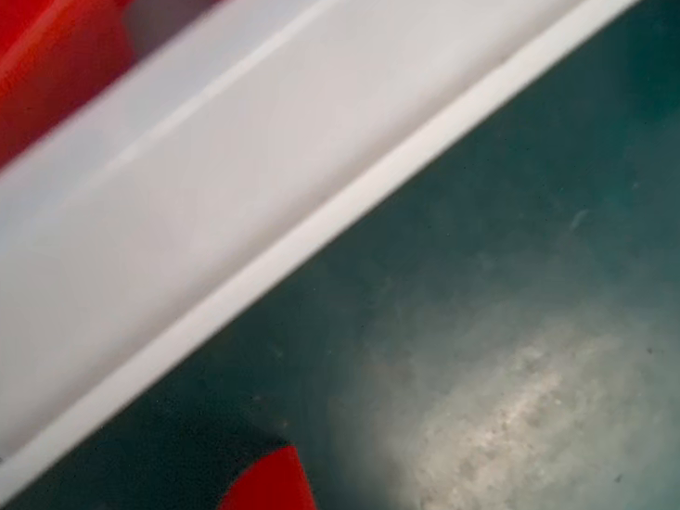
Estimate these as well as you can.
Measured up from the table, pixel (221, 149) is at 1.6 inches.
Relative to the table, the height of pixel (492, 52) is 1.4 inches.
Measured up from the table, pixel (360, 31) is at 1.6 inches.
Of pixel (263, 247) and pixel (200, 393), pixel (200, 393) is lower.
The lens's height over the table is 3.9 inches.
